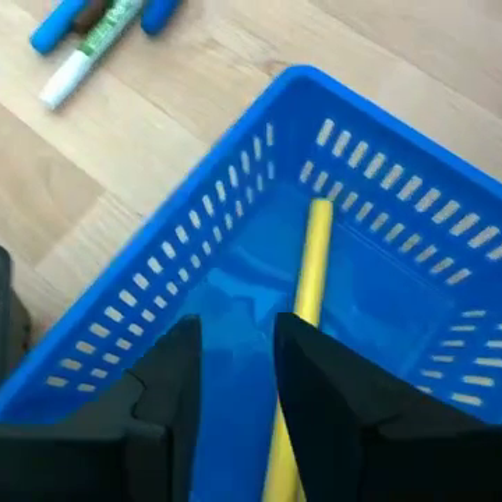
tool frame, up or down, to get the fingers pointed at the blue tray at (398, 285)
down
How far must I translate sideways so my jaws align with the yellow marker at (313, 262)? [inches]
right: 1.5in
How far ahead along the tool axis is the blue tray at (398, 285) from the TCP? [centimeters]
7.1cm
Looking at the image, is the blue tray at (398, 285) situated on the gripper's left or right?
right
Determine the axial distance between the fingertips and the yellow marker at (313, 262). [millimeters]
69mm
